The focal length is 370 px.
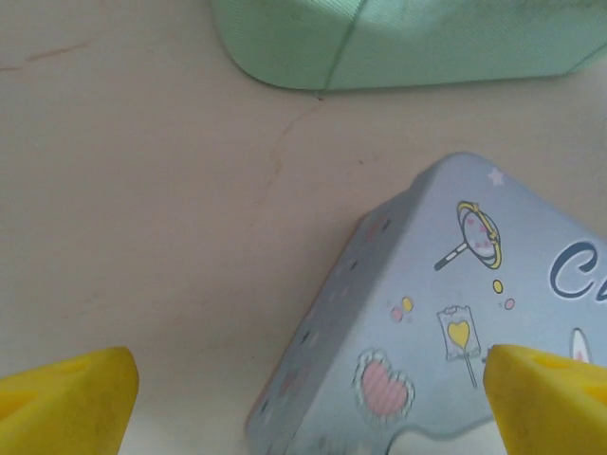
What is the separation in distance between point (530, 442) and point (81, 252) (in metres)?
0.17

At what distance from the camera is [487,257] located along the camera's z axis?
0.11 m

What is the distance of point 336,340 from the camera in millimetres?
106

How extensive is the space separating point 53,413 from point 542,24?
0.736ft

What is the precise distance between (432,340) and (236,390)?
0.307 feet

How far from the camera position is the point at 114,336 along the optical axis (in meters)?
0.15

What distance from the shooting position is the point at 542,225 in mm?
118

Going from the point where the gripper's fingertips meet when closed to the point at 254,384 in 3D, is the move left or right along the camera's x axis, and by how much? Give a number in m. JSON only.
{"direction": "left", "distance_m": 0.023}

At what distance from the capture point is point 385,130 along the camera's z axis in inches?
7.79

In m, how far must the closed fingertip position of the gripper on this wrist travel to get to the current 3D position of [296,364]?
0.04

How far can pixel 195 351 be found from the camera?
0.16 meters

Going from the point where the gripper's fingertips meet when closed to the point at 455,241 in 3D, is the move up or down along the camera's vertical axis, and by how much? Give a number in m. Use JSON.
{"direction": "up", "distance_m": 0.031}

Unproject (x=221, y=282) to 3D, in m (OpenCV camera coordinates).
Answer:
(-0.037, 0.025, 0.166)

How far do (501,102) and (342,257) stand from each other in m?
0.14

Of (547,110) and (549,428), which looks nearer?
(549,428)

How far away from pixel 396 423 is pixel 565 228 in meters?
0.08

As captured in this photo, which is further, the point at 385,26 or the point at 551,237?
the point at 385,26

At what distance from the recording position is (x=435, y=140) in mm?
203

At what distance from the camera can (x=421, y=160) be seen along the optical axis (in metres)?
0.20

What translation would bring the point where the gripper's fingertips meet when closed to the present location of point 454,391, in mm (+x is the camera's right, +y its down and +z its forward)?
(40, 11, 9)

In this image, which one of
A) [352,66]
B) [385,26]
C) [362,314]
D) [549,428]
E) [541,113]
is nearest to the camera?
[549,428]

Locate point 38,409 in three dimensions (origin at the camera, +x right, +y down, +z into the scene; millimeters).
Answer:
(-46, 32, 64)

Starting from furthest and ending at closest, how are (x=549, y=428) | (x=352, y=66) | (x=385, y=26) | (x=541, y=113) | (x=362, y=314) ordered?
(x=541, y=113)
(x=352, y=66)
(x=385, y=26)
(x=362, y=314)
(x=549, y=428)

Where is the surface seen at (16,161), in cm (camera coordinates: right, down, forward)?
(-12.3, -2.8, 15.8)

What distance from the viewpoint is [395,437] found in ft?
0.32

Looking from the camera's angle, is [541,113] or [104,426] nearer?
[104,426]

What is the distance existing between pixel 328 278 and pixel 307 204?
37 mm
